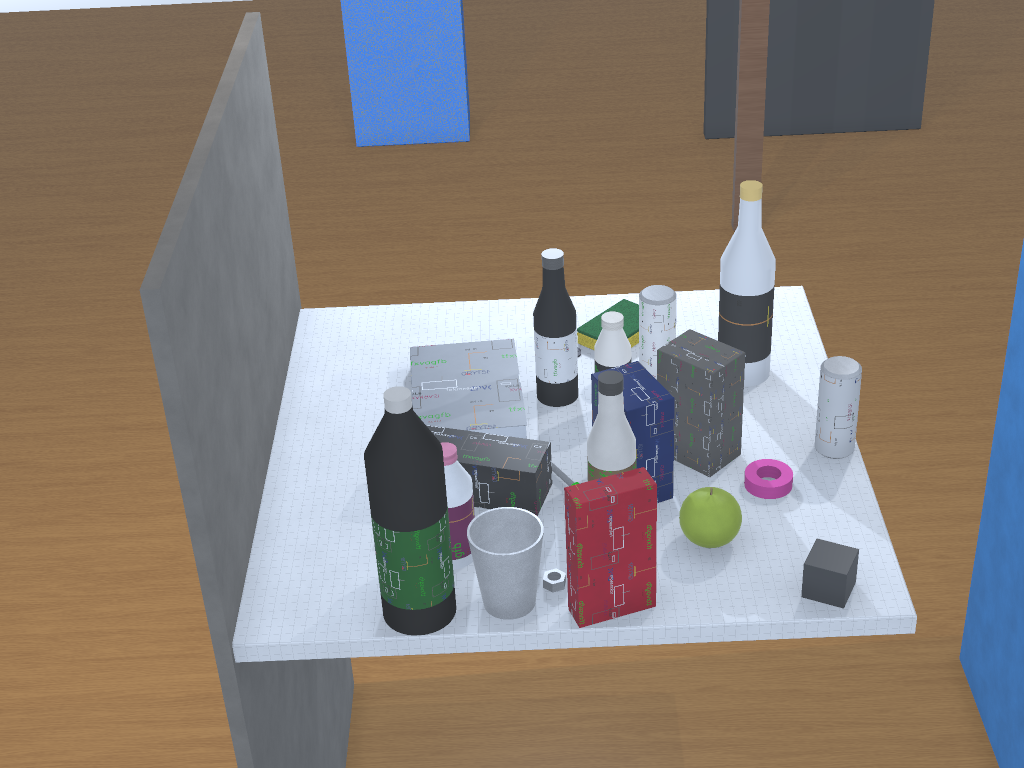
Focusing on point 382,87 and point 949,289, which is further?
point 382,87

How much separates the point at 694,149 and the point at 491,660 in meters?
2.36

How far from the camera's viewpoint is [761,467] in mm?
2015

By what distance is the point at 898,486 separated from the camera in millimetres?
3354

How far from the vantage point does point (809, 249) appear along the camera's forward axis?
4.27 m

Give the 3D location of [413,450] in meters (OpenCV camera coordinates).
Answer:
(-0.107, 0.072, 1.674)

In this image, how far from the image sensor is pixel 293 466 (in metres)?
2.10

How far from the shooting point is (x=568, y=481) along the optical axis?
2019 mm

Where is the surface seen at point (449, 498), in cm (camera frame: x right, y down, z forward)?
(-7.5, 13.7, 183.8)

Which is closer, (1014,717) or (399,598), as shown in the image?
(399,598)

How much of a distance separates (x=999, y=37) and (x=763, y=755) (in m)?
3.63

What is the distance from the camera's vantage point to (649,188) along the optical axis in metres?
4.63

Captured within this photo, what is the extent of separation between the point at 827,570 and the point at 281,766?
807 mm

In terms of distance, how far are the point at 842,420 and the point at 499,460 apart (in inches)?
17.88

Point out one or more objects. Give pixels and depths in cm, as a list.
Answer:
- bottle (555, 336): 212.2 cm
- book (469, 387): 217.4 cm

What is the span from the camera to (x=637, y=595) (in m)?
1.80

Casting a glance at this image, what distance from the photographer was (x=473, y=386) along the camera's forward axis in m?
2.18

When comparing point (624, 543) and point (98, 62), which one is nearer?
point (624, 543)
